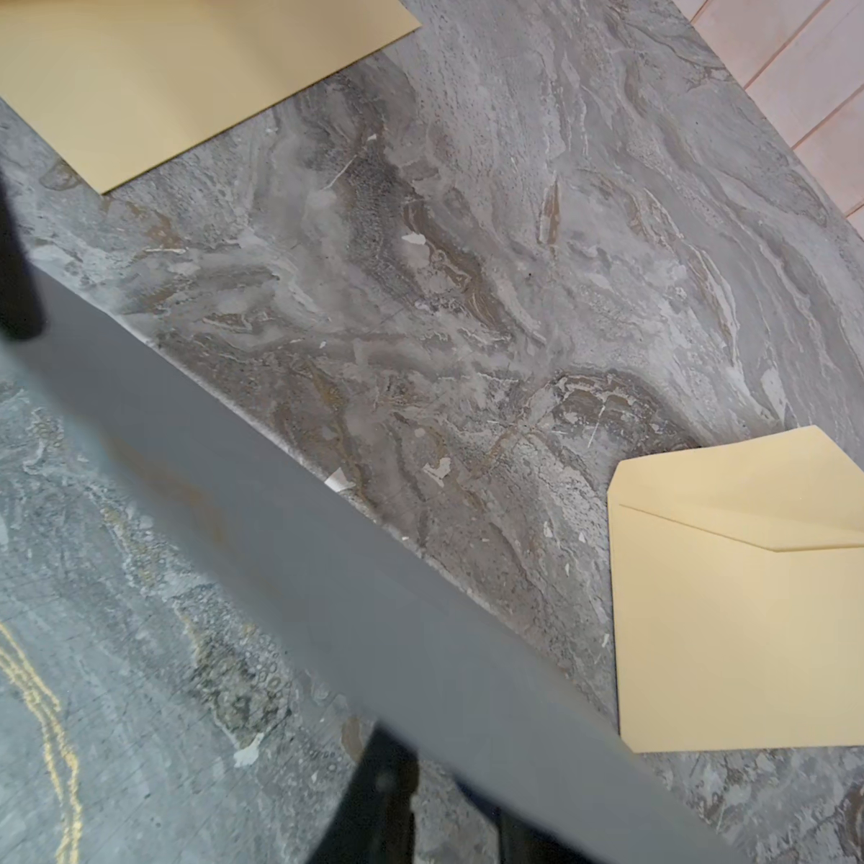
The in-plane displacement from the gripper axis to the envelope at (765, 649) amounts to 164 millimetres right and 131 millimetres down.
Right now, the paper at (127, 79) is 294 millimetres from the gripper tips.
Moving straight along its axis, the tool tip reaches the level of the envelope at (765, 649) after 123 millimetres.
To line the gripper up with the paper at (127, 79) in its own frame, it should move 163 millimetres left and 124 millimetres up.
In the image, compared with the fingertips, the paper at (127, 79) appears higher.
